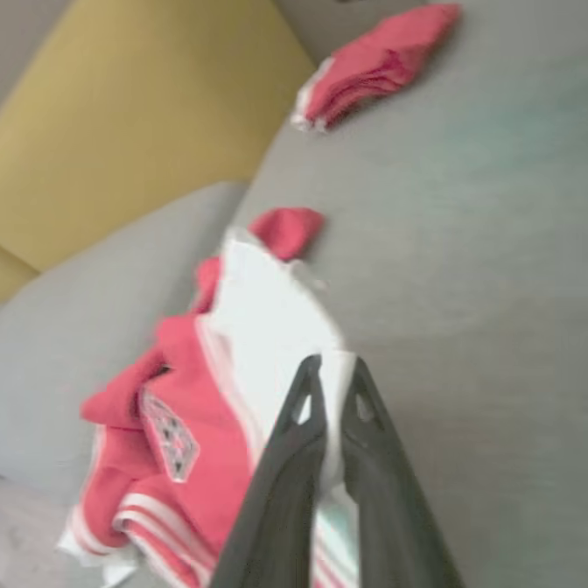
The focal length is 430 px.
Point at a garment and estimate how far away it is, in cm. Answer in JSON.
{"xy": [180, 414], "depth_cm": 23.8}
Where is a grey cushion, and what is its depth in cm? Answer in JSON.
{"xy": [68, 333], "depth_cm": 69.2}
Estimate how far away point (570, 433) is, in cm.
17.9
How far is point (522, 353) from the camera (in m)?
0.208
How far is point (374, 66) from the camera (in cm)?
40.8
